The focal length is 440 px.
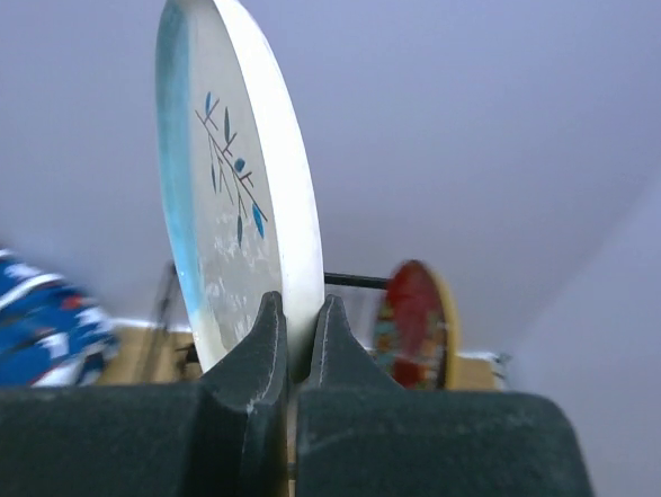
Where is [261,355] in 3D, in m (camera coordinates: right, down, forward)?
(-0.015, 0.023, 0.095)

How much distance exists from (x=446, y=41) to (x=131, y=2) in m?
0.274

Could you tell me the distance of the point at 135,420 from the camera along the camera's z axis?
32 millimetres

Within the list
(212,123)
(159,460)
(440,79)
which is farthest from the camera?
(440,79)

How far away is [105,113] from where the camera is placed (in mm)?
442

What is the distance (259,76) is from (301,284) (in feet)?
0.198

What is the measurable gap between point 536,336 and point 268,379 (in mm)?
692

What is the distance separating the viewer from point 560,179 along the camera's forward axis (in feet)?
1.598

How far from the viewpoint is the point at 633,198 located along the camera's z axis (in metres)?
0.502

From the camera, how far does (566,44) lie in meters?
0.387

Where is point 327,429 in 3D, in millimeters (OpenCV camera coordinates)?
(0, 13, 32)

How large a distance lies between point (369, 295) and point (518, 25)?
38.3 centimetres

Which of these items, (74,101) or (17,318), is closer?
(74,101)

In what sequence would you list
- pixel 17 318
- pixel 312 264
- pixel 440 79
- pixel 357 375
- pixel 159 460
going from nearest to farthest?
1. pixel 159 460
2. pixel 357 375
3. pixel 312 264
4. pixel 440 79
5. pixel 17 318

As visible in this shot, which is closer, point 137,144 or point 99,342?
point 137,144

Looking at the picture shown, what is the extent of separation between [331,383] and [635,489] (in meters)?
0.571

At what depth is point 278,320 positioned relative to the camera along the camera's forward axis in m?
0.118

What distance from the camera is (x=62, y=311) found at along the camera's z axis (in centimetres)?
56.5

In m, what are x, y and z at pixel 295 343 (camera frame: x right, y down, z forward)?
(-0.008, 0.022, 0.102)

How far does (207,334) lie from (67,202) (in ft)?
1.205

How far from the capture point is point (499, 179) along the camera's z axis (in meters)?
0.489

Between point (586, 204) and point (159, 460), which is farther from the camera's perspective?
point (586, 204)

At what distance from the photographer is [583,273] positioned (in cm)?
58.9
